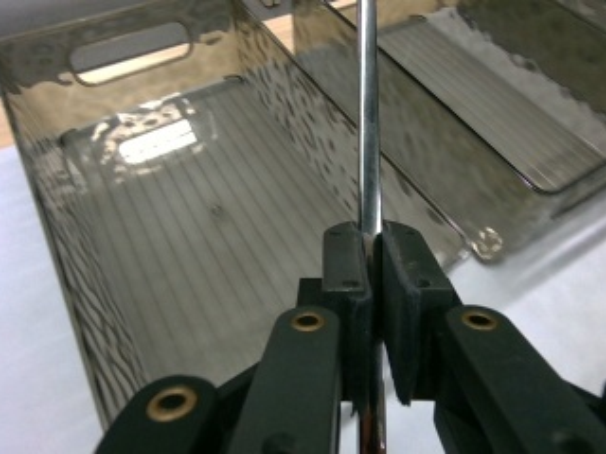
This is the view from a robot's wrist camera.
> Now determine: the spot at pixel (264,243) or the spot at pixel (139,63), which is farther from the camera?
the spot at pixel (139,63)
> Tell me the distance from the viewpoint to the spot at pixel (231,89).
approximately 0.348 metres
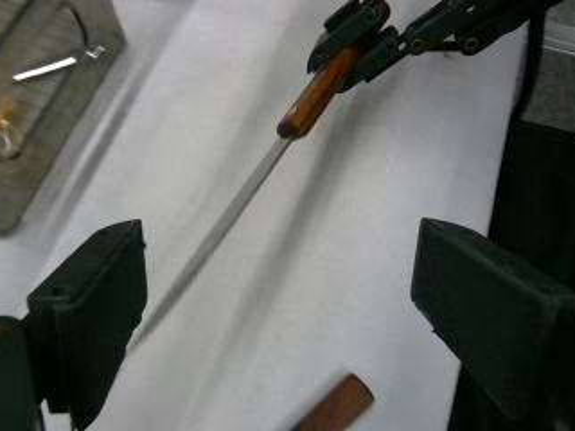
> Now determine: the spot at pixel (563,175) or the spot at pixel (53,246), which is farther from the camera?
the spot at pixel (563,175)
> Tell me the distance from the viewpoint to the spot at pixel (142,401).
approximately 0.182 metres
